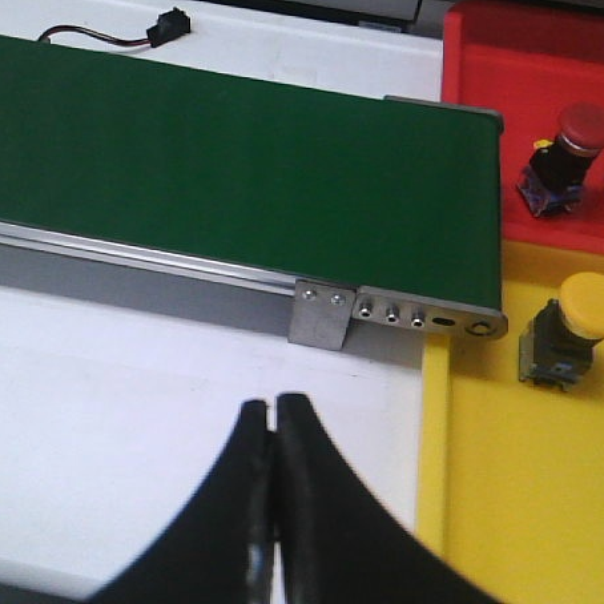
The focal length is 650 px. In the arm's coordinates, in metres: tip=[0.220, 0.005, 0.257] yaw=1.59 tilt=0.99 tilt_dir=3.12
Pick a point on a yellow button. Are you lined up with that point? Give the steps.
Yellow button: pixel (595, 301)
Spot straight below the gripper: below the picture
Error right in the picture: about 0.173 m
Error up in the picture: about 0.143 m
Picture right, in the arm's axes = (cos(yaw), sin(yaw)) = (cos(1.59), sin(1.59)) = (-0.019, 1.000)
Picture up, in the arm's axes = (-sin(yaw), cos(yaw)) = (-1.000, -0.019)
Move = error right * picture right + error up * picture up = 0.173 * (-0.019, 1.000) + 0.143 * (-1.000, -0.019) = (-0.146, 0.170) m
Target = tip + move = (0.220, 0.005) + (-0.146, 0.170) = (0.074, 0.175) m
Distance to move = sqrt((-0.146)^2 + 0.170^2) = 0.224 m
Lined up (within 0.02 m)? 0.224 >= 0.02, so no
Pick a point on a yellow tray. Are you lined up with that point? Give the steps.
Yellow tray: pixel (559, 496)
Spot straight below the gripper: below the picture
Error right in the picture: about 0.162 m
Error up in the picture: about 0.067 m
Picture right, in the arm's axes = (cos(yaw), sin(yaw)) = (cos(1.59), sin(1.59)) = (-0.019, 1.000)
Picture up, in the arm's axes = (-sin(yaw), cos(yaw)) = (-1.000, -0.019)
Move = error right * picture right + error up * picture up = 0.162 * (-0.019, 1.000) + 0.067 * (-1.000, -0.019) = (-0.070, 0.161) m
Target = tip + move = (0.220, 0.005) + (-0.070, 0.161) = (0.150, 0.166) m
Distance to move = sqrt((-0.070)^2 + 0.161^2) = 0.176 m
Lined up (within 0.02 m)? 0.176 >= 0.02, so no
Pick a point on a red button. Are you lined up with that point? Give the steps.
Red button: pixel (588, 125)
Spot straight below the gripper: below the picture
Error right in the picture: about 0.206 m
Error up in the picture: about 0.272 m
Picture right, in the arm's axes = (cos(yaw), sin(yaw)) = (cos(1.59), sin(1.59)) = (-0.019, 1.000)
Picture up, in the arm's axes = (-sin(yaw), cos(yaw)) = (-1.000, -0.019)
Move = error right * picture right + error up * picture up = 0.206 * (-0.019, 1.000) + 0.272 * (-1.000, -0.019) = (-0.276, 0.201) m
Target = tip + move = (0.220, 0.005) + (-0.276, 0.201) = (-0.056, 0.206) m
Distance to move = sqrt((-0.276)^2 + 0.201^2) = 0.341 m
Lined up (within 0.02 m)? 0.341 >= 0.02, so no
